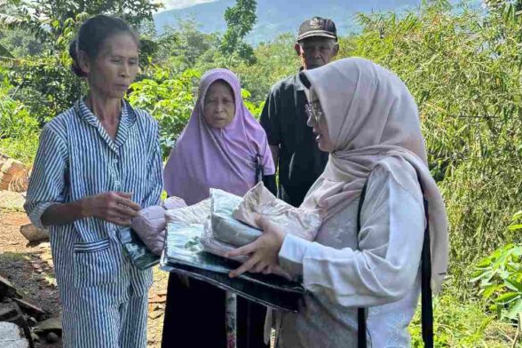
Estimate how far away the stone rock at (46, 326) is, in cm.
449.6
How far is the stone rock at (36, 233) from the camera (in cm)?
717.6
